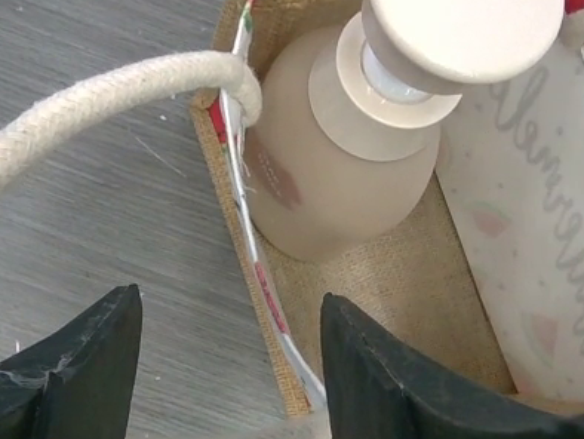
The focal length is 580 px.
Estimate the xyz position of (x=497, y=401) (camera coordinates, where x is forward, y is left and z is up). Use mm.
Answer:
(82, -28, -25)

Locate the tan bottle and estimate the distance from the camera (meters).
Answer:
(341, 177), 0.210 meters

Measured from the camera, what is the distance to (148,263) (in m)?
0.313

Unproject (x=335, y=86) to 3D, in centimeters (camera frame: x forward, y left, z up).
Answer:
(18.0, -1.3, 4.0)

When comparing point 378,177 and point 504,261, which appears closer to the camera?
point 378,177

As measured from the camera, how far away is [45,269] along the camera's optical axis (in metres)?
0.301

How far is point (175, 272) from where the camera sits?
315mm

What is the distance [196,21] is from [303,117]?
17.5 cm

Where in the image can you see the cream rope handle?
(30,147)

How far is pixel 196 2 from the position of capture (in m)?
0.349

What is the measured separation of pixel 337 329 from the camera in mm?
125

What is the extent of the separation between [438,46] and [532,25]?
0.96 inches

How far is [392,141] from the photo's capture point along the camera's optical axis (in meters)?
0.188

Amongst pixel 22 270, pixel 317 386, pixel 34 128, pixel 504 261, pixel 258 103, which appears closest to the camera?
pixel 34 128

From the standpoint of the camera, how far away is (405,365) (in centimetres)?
9.7

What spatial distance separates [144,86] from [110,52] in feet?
0.678

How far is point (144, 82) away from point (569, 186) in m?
0.206

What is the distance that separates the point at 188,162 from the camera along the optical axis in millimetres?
328

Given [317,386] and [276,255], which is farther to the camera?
[276,255]
